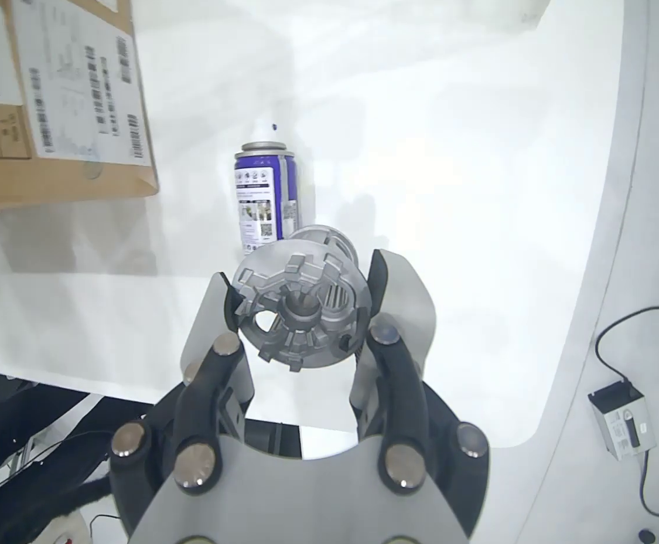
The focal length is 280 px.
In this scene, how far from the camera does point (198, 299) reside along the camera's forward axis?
0.27m

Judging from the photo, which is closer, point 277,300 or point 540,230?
point 277,300

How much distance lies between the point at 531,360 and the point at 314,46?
0.31 metres

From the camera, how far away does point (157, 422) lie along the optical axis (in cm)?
7.2

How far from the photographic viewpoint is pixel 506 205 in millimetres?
211

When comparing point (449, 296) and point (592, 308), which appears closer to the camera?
point (449, 296)

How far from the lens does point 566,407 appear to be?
971 mm

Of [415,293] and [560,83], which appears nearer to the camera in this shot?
[415,293]

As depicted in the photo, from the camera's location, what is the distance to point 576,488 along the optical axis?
106.2 centimetres

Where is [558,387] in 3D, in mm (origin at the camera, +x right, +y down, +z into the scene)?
(761, 389, 954)

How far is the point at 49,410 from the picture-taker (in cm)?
78.2

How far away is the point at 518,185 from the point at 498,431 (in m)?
0.23

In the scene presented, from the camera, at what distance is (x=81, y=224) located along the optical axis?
26.3 centimetres

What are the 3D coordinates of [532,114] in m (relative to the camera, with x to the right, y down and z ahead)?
(0.140, -0.107, 0.189)

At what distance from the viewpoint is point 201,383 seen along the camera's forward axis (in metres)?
0.07

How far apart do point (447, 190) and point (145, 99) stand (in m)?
0.26

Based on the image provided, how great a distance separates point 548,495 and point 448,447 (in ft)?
5.08

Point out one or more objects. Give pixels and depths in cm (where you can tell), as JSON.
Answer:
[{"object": "white table", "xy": [415, 126], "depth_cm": 20.0}, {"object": "small adapter", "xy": [621, 419]}, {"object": "purple-and-white spray can", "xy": [266, 196], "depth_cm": 19.0}]
